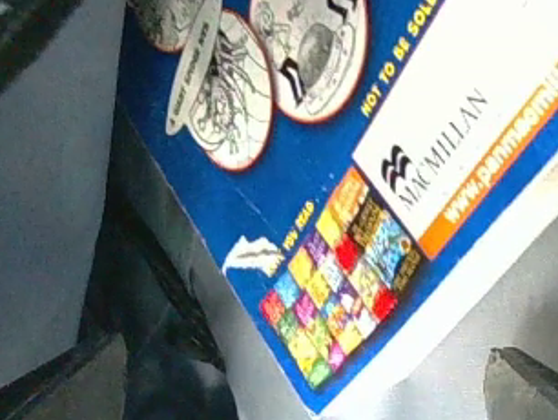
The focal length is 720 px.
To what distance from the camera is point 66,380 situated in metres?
0.115

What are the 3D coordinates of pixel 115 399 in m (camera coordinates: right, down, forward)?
(-0.032, 0.038, 0.141)

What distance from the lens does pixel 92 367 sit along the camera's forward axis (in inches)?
4.99

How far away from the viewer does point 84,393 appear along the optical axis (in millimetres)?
123

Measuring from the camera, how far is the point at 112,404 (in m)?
0.140

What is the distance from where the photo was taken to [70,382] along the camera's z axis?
0.381 ft

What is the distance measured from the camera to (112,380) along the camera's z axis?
0.460 ft

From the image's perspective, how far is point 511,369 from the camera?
0.417ft

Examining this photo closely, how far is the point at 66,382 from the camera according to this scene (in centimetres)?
11.5

